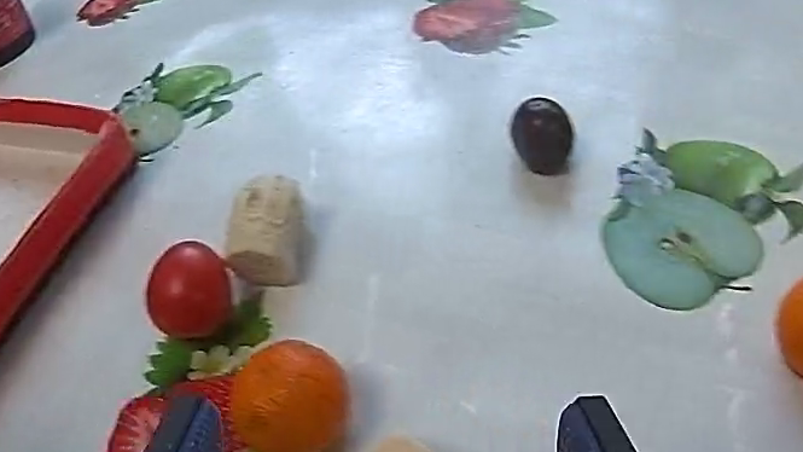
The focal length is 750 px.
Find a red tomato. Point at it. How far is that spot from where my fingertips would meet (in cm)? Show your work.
Where the fingertips would meet: at (391, 423), depth ~ 12.9 cm
Red tomato: at (187, 294), depth ~ 24.8 cm
Forward = object depth - fingertip depth = 24.8 - 12.9 = 11.9 cm
Right of the fingertips ~ -6.9 cm
Down from the fingertips ~ -1.1 cm
Total distance = sqrt(forward**2 + right**2 + down**2) = sqrt(11.9**2 + (-6.9)**2 + (-1.1)**2) = 13.8 cm
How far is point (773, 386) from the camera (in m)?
0.206
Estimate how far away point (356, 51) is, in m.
0.378
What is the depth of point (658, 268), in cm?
24.8
